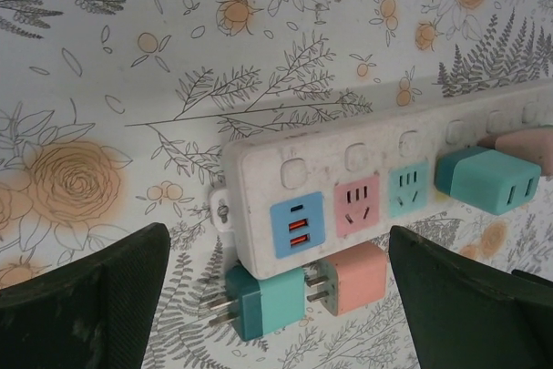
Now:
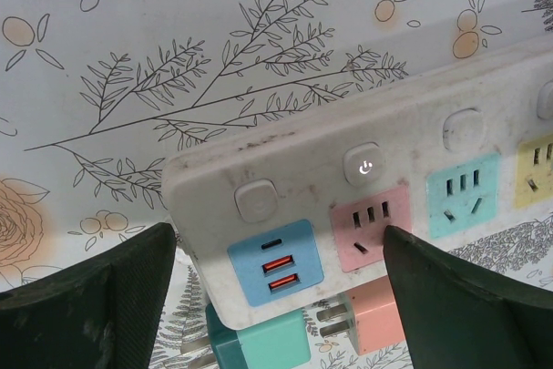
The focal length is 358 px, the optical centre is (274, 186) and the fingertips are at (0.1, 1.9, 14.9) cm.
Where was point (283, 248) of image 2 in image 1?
[303, 212]
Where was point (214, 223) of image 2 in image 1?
[266, 186]
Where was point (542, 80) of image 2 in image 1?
[448, 120]
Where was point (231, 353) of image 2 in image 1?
[253, 304]
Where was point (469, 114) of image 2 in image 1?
[413, 134]
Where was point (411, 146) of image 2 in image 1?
[382, 149]
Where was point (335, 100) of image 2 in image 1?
[331, 120]
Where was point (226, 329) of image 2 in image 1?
[252, 281]
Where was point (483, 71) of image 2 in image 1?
[419, 110]
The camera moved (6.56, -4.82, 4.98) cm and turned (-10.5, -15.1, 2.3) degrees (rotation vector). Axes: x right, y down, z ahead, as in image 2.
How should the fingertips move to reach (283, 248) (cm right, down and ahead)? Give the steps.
Match in image 1: (303, 212)
Lens distortion: small
Corrected for the turn = (303, 212) rotated by (10.5, 15.1, -2.3) degrees = (403, 142)
Disparity in x = 403 - 283 = 120 px
Pixels from centre = 403 - 274 = 129 px
Depth = (focal length * move right - pixels from centre * move ahead) / disparity = (358 * 6.56 - 129 * 4.98) / 120 = (2348.48 - 642.42) / 120 = 1706.06 / 120 = 14.2 cm
Right of the camera = (x - centre x) * depth / focal length = (283 - 274) * 14.2 / 358 = 0.4 cm
Down from the camera = (y - centre y) * depth / focal length = (248 - 186) * 14.2 / 358 = 2.5 cm
From the fingertips = (right, down, depth) - fingertips = (0.4, 2.5, 14.2) - (0.1, 1.9, 14.9) = (0.3, 0.6, -0.7) cm
Would closing now pinch that exact spot? yes
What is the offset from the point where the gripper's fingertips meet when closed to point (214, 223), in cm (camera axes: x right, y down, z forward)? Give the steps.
Match in image 1: (266, 186)
Lens distortion: small
Corrected for the turn = (266, 186) rotated by (10.5, 15.1, -2.3) degrees = (362, 117)
Disparity in x = 362 - 214 = 148 px
Pixels from centre = 362 - 274 = 88 px
Depth = (focal length * move right - pixels from centre * move ahead) / disparity = (358 * 6.56 - 88 * 4.98) / 148 = (2348.48 - 438.24) / 148 = 1910.24 / 148 = 12.9 cm
Right of the camera = (x - centre x) * depth / focal length = (214 - 274) * 12.9 / 358 = -2.2 cm
Down from the camera = (y - centre y) * depth / focal length = (223 - 186) * 12.9 / 358 = 1.3 cm
From the fingertips = (right, down, depth) - fingertips = (-2.2, 1.3, 12.9) - (0.1, 1.9, 14.9) = (-2.3, -0.6, -2.0) cm
Would closing now pinch that exact spot? no
